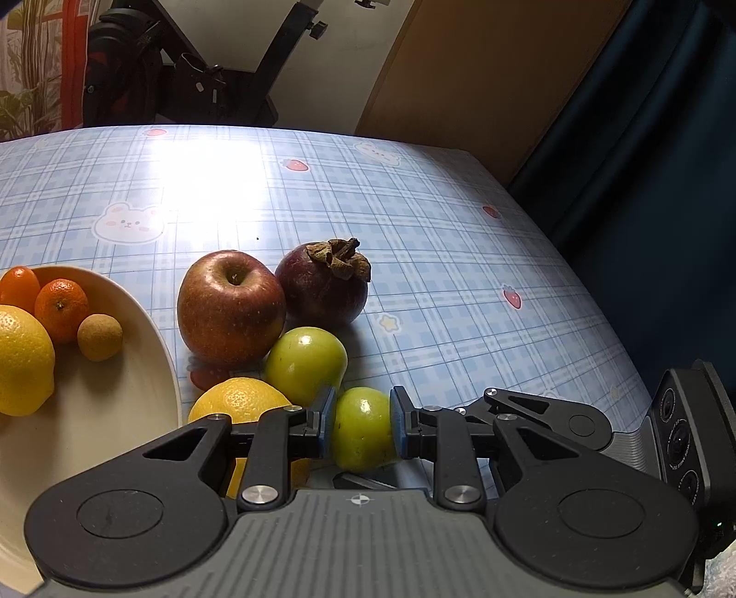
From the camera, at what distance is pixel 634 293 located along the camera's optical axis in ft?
1.32

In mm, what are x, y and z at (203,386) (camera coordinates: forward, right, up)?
(184, -96, -43)

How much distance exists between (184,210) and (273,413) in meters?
0.23

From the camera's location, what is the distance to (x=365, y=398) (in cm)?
16.2

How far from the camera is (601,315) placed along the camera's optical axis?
1.367 feet

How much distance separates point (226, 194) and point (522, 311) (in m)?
0.32

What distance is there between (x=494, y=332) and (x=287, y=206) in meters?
0.22

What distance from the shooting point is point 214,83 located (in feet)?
1.96

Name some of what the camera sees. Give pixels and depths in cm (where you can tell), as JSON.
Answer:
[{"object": "cream plate", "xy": [152, 350], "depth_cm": 16.2}, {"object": "blue checked tablecloth", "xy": [437, 258], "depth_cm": 33.4}, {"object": "small brown fruit", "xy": [99, 336], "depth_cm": 14.6}, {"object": "lemon", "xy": [21, 359]}, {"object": "mangosteen", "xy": [324, 283], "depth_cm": 19.8}, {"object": "red apple", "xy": [230, 306], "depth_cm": 15.9}]

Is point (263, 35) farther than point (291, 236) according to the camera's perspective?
Yes

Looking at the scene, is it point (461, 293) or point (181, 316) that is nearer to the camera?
point (181, 316)

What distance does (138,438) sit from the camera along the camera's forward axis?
14.6cm

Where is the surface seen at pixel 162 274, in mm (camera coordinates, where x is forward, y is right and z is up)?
(214, -145, 27)

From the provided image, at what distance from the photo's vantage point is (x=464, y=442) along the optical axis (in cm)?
8.2

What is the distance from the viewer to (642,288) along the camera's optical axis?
0.39m

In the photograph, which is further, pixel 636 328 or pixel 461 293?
pixel 636 328

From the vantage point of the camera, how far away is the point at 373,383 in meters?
0.23

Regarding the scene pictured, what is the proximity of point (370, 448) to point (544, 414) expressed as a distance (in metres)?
0.13
